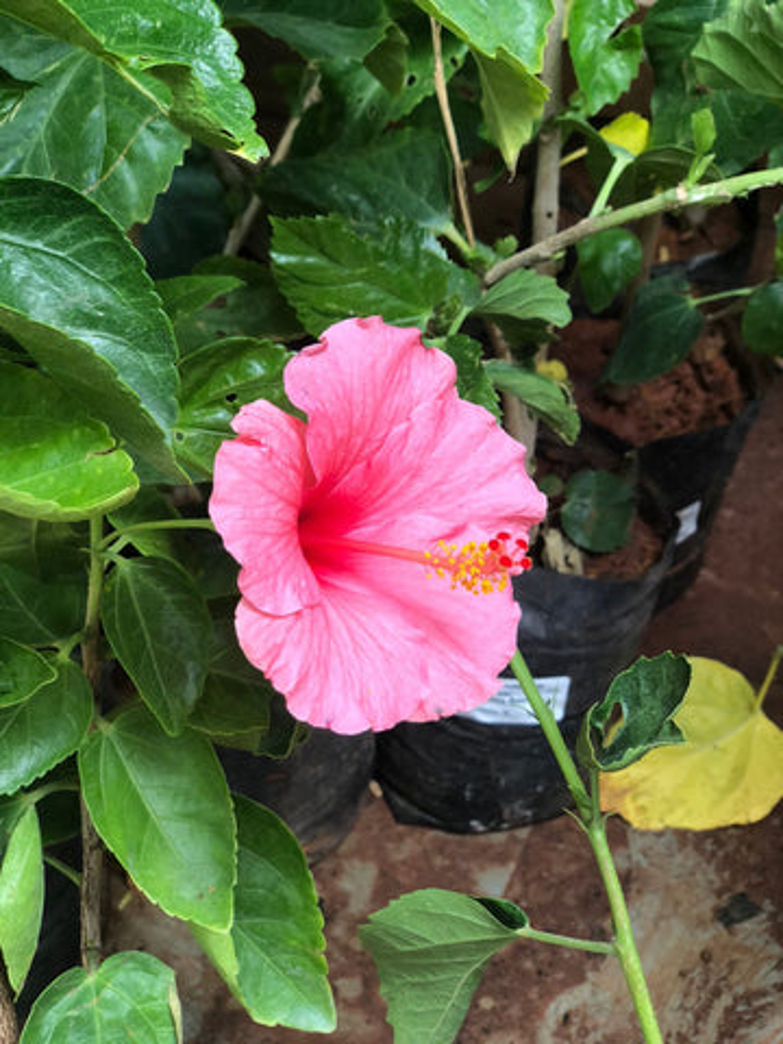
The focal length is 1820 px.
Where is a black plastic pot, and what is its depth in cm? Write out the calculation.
Location: (494, 734)
Edge pixels: (420, 825), (670, 538)
Size in the image = √((670 - 420)² + (825 - 538)²) = 381 px
Physical size ≈ 17.7 cm
Distance = focal length · physical size / size in the image = 1820 · 17.7 / 381 = 84.6 cm
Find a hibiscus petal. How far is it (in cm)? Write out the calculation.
Location: (383, 647)
Edge pixels: (249, 657), (514, 638)
Size in the image = √((514 - 249)² + (657 - 638)²) = 266 px
Physical size ≈ 7.7 cm
Distance = focal length · physical size / size in the image = 1820 · 7.7 / 266 = 52.7 cm
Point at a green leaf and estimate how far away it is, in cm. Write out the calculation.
Location: (272, 929)
Edge pixels: (251, 801), (288, 1025)
Size in the image = √((288 - 251)² + (1025 - 801)²) = 227 px
Physical size ≈ 7.7 cm
Distance = focal length · physical size / size in the image = 1820 · 7.7 / 227 = 61.7 cm
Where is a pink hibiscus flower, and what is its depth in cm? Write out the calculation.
Location: (375, 531)
Edge pixels: (357, 322), (388, 727)
Size in the image = √((388 - 357)² + (727 - 322)²) = 406 px
Physical size ≈ 11.7 cm
Distance = focal length · physical size / size in the image = 1820 · 11.7 / 406 = 52.4 cm
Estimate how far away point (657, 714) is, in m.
0.560
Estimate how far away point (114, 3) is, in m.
0.476
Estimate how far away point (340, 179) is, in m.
0.678
